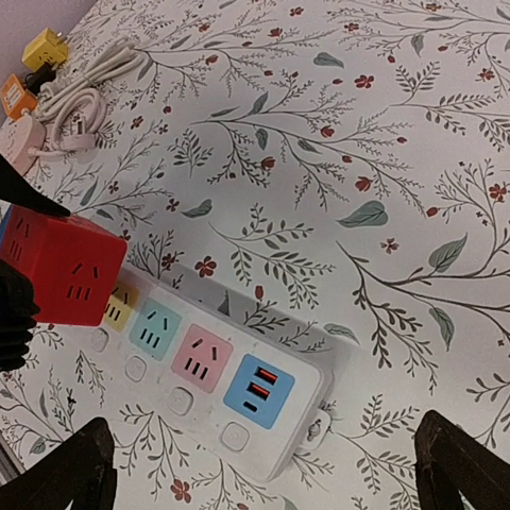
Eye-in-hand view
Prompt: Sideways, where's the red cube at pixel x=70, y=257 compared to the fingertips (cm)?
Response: 10.3 to the left

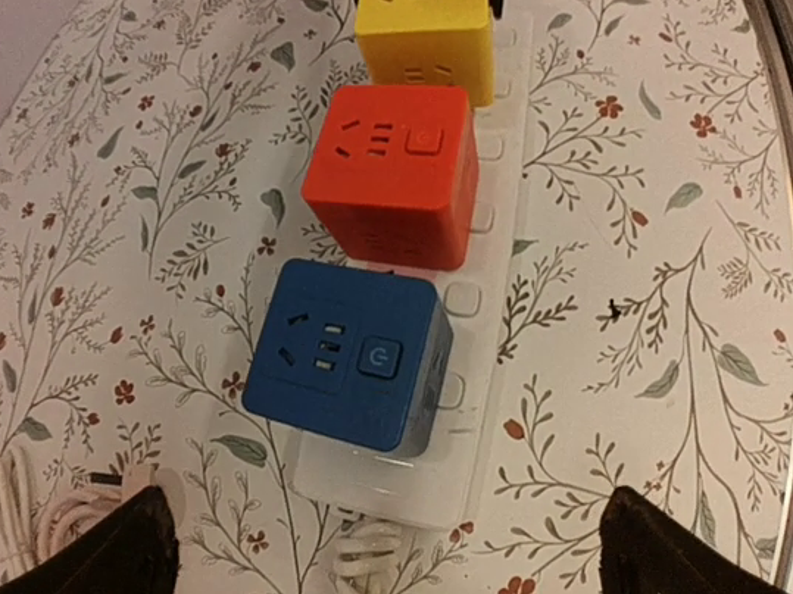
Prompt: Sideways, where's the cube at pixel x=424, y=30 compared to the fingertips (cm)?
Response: 1.5 to the right

